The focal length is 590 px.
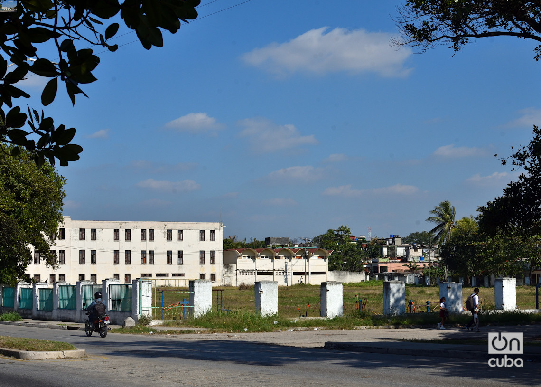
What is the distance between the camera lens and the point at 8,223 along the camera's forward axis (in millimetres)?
32594

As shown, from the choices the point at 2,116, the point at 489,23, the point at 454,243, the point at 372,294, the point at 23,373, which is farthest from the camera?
the point at 454,243

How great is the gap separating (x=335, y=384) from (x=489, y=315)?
64.4 feet

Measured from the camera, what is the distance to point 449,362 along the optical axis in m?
13.3

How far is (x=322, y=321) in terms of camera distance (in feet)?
86.5

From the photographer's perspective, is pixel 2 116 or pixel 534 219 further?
pixel 534 219

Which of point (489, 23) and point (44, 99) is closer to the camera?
point (44, 99)

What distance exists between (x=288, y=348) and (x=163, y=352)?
3.76 metres

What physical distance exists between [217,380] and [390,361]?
498 centimetres

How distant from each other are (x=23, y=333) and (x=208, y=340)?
8.11m

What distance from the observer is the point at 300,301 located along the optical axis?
148 feet

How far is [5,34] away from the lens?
12.9ft

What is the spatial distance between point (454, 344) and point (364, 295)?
36.3 m

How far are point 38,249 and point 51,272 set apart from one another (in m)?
38.3

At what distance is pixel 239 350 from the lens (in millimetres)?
16281

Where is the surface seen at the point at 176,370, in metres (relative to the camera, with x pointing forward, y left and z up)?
(11.70, 1.87, -3.51)

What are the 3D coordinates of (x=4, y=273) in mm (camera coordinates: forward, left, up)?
(35000, 15808, -4747)

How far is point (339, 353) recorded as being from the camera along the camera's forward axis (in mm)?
15625

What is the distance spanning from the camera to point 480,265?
6294 cm

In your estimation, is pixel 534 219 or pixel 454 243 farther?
pixel 454 243

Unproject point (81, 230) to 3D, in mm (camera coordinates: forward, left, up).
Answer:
(76188, 24448, -4797)

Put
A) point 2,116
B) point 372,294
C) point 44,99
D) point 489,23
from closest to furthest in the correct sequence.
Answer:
1. point 44,99
2. point 2,116
3. point 489,23
4. point 372,294

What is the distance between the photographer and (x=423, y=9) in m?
15.8
